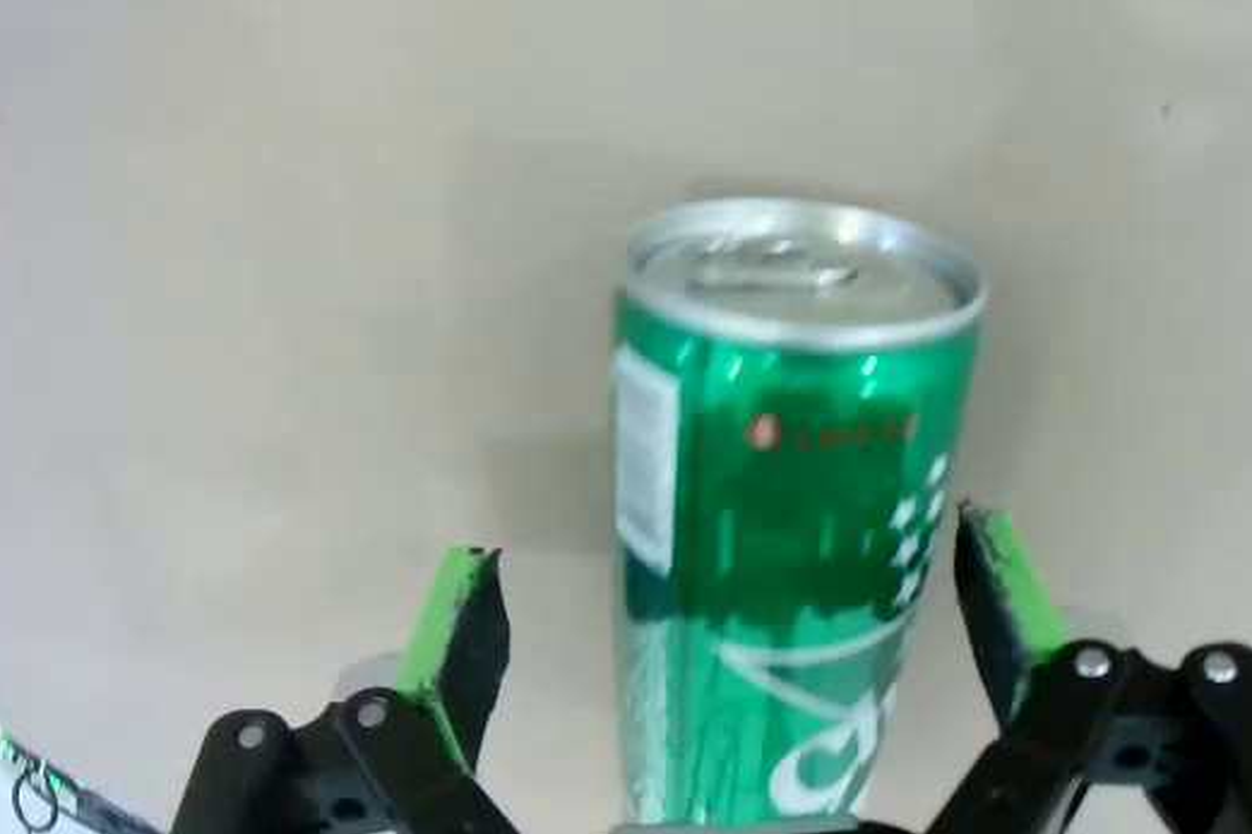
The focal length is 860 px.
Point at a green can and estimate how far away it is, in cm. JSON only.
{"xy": [794, 335], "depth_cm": 9.9}
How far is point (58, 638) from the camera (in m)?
0.227
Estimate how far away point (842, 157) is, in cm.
13.4
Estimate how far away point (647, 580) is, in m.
0.117
